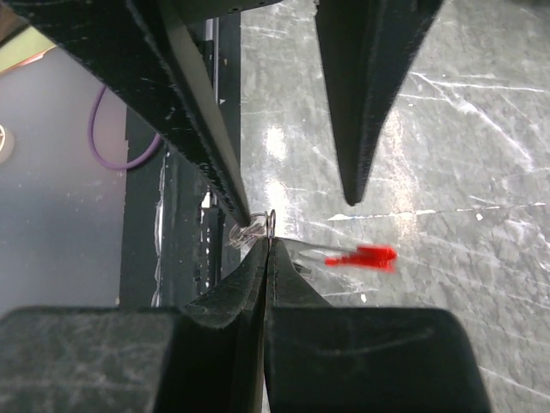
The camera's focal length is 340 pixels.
1. What depth would a depth sensor at the camera report for the point at 232,131? Measure in centimetres.
42.8 cm
2. What depth would a depth sensor at the camera report for the point at 516,231? Measure in centimetres.
32.8 cm
3. What depth would a depth sensor at the camera report for the point at 192,74? Measure in centimetres.
8.8 cm
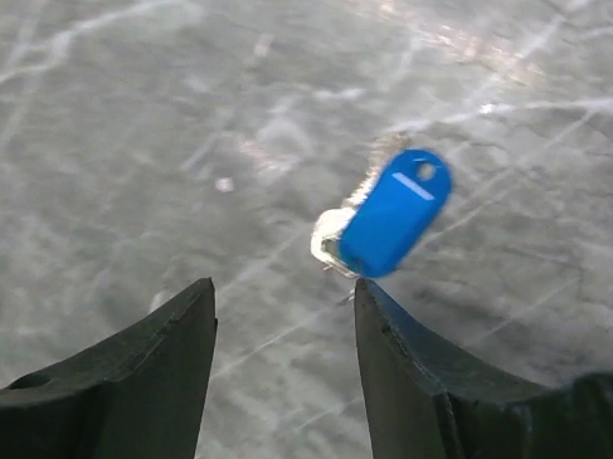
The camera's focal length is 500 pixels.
4. What depth would a depth sensor at the camera report for the point at 154,102? Measure in centimetres.
21.7 cm
5. What depth would a depth sensor at the camera report for the point at 195,398? Measure in centimetres.
11.9 cm
6. What depth would a depth sensor at the camera report for the point at 212,74? Measure in centimetres.
19.9 cm
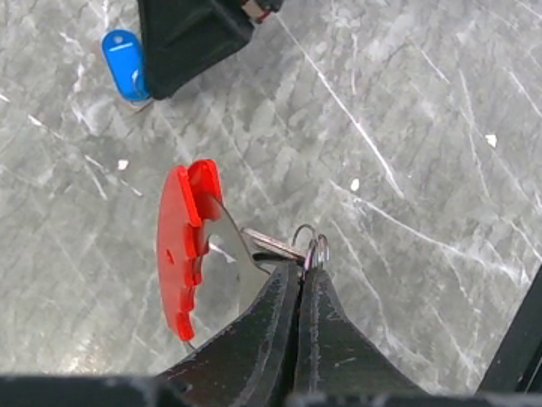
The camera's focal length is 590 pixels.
7. What depth would a depth sensor at the camera report for the point at 389,72? Measure in centimetres.
40.1 cm
8. What depth would a depth sensor at the camera report for the point at 18,39? Measure in centimetres.
37.2 cm
9. What depth would a depth sensor at the camera report for the point at 466,257? Measure in centimetres.
37.2 cm
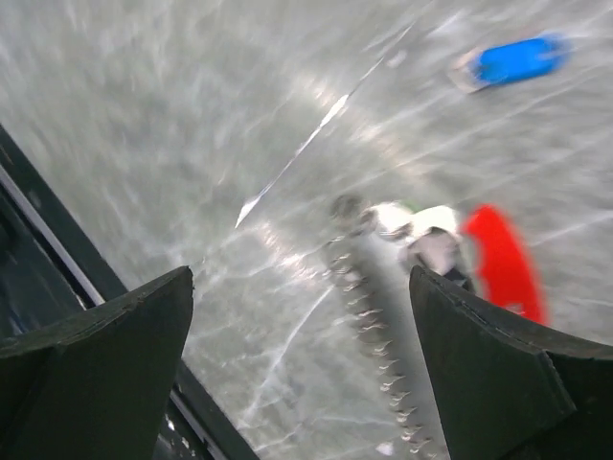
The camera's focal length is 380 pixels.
10. What depth would a depth sensor at the camera report for the point at 143,89? Measure in centimetres.
30.0 cm
11. What depth would a depth sensor at the camera report for the point at 536,260? Measure in centimetres.
21.2 cm
12. What depth would a depth sensor at the camera report for the point at 459,338? Measure in centimetres.
9.9 cm
